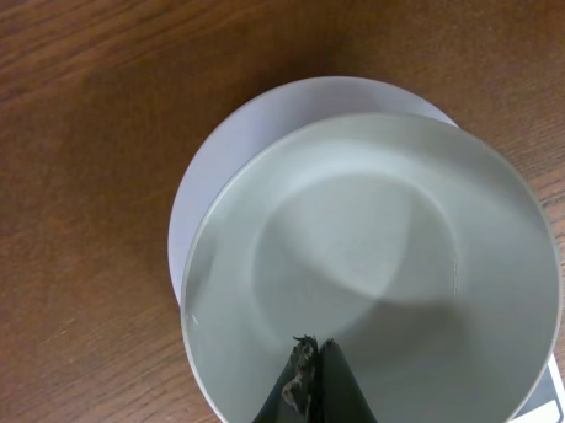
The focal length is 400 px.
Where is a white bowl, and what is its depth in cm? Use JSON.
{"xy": [376, 246], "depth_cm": 16.9}
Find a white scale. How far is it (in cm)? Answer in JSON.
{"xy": [309, 100], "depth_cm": 16.1}
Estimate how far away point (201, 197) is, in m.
0.16
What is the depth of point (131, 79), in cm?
19.1
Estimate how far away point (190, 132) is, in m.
0.20
